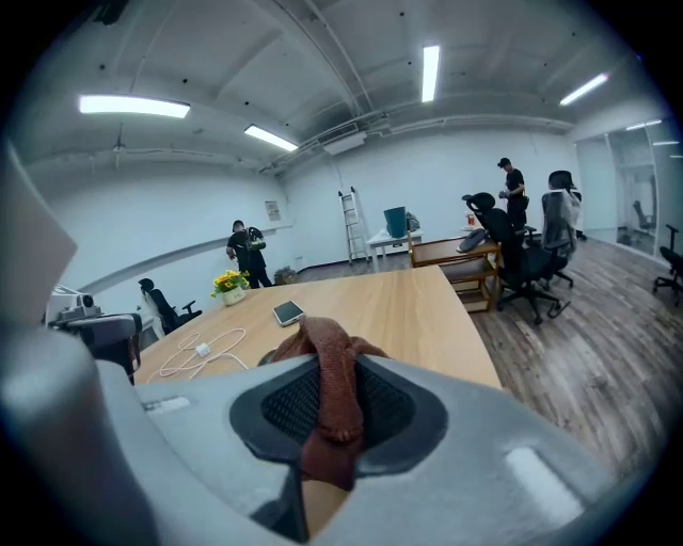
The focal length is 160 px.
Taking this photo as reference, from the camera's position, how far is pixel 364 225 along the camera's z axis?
378.6 centimetres

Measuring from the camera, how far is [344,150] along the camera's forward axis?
3.17 meters

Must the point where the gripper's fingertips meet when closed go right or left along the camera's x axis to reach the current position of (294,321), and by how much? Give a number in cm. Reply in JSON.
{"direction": "left", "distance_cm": 13.1}

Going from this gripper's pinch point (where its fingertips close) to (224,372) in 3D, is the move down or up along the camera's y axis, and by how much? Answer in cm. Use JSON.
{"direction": "down", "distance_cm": 16.8}

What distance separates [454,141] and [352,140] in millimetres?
2190

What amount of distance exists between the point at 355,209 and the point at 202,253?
326.5 cm

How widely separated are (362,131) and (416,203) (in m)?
1.89

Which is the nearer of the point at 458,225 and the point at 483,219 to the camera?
the point at 483,219

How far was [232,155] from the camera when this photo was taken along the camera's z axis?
2.29 meters

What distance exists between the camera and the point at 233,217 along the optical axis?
2.79m

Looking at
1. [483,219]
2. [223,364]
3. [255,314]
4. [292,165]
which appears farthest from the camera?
[292,165]

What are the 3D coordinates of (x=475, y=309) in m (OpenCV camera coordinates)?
(1.180, 0.322, 1.186)

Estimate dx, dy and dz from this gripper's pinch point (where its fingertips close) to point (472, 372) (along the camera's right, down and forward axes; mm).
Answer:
(180, 80, 54)

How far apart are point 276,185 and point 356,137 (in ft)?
8.05

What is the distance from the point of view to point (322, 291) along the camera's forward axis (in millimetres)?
618

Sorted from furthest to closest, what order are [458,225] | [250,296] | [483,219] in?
[458,225] > [483,219] > [250,296]

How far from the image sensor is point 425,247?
4.004 feet

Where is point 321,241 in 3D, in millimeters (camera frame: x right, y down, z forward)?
(-588, -877, 4272)

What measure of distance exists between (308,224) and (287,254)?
3.291 feet

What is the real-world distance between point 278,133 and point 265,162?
53.27 inches

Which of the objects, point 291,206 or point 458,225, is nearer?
point 458,225

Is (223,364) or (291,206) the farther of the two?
(291,206)

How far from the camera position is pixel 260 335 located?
0.41m

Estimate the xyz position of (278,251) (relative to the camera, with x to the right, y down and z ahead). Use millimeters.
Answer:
(-1671, -582, 3910)

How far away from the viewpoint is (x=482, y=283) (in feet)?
4.14

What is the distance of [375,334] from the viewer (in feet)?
1.00

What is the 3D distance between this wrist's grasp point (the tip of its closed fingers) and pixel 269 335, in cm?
36.6
